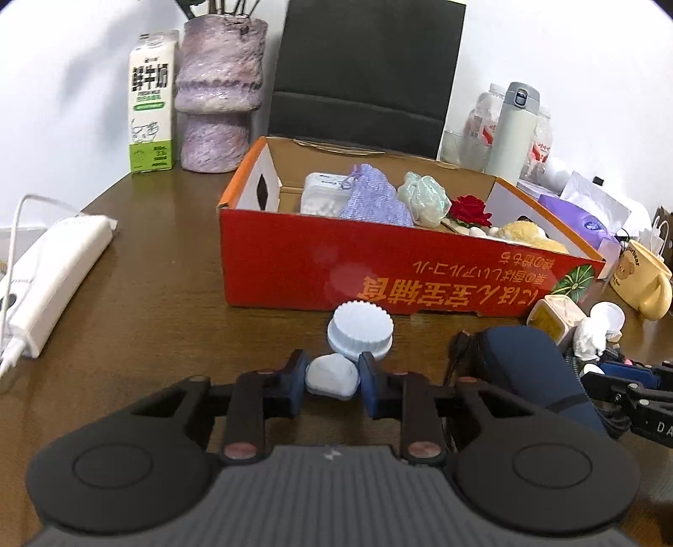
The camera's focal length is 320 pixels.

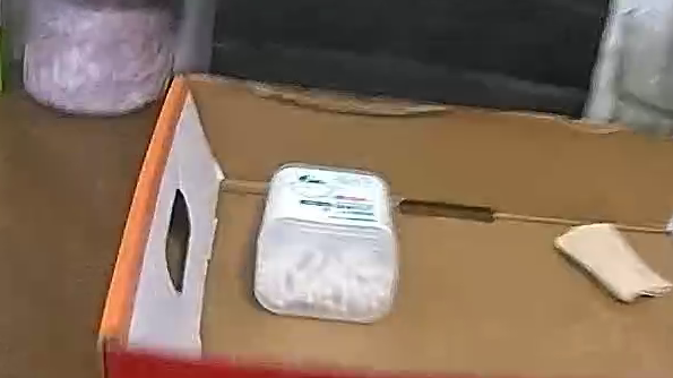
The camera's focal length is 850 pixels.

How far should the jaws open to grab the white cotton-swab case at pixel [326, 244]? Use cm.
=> approximately 6.6 cm
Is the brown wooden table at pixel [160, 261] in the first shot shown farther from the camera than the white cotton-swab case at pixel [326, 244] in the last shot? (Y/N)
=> N
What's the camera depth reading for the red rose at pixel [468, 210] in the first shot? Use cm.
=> approximately 34.9 cm
